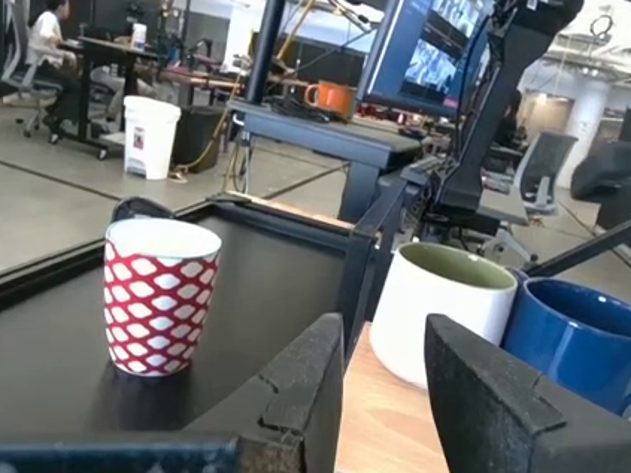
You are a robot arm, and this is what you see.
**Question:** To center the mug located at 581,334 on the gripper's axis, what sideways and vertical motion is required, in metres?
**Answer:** 0.151 to the right; 0.110 down

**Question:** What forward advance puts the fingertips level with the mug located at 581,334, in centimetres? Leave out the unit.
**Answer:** 19.0

